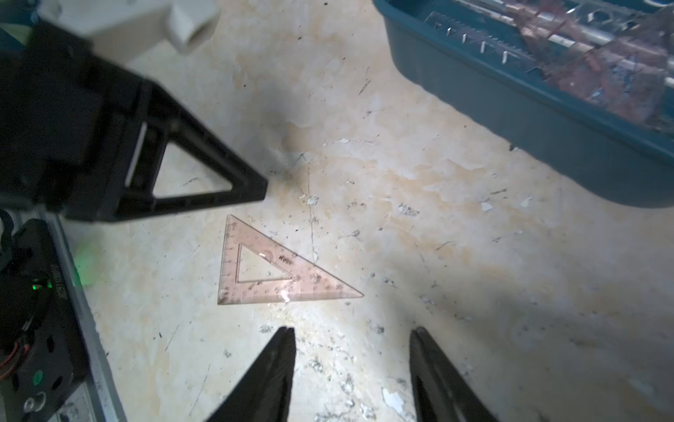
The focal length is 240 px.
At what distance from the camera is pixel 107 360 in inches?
7.88

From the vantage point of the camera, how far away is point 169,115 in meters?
0.120

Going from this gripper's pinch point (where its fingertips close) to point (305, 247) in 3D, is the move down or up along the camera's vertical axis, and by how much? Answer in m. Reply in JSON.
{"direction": "up", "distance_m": 0.021}

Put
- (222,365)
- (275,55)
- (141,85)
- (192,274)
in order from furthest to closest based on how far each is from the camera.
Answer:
(275,55) → (192,274) → (222,365) → (141,85)

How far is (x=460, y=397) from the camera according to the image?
6.2 cm

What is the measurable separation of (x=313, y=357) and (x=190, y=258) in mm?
136

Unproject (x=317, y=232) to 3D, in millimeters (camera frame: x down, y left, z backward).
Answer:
(19, 23, -185)

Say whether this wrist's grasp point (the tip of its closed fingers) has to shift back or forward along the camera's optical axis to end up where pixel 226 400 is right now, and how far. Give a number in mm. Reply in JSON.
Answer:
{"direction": "back", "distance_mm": 35}

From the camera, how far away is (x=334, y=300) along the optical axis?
0.550ft

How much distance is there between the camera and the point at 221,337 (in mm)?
181

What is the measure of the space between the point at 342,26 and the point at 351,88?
73 millimetres

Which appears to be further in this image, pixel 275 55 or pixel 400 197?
pixel 275 55

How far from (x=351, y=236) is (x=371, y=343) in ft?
0.223

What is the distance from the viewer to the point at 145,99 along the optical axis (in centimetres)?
10.9

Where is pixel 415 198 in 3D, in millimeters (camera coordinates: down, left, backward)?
(-5, -51, -174)

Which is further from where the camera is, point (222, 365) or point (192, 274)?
point (192, 274)

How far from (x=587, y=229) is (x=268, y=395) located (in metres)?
0.189

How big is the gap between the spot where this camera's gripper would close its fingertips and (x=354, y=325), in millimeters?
70

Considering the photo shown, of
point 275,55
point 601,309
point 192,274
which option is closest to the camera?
point 601,309

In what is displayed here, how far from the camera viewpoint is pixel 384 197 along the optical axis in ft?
0.590

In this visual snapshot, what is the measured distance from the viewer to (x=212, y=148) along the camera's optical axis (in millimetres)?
145

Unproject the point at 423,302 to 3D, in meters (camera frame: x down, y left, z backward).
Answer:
(0.059, -0.050, -0.154)

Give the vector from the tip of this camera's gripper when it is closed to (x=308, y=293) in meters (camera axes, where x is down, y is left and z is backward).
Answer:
(0.009, 0.028, -0.078)

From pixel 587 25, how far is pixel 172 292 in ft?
1.253

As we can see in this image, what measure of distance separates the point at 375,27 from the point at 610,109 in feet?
0.631

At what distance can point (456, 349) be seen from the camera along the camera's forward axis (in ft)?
0.470
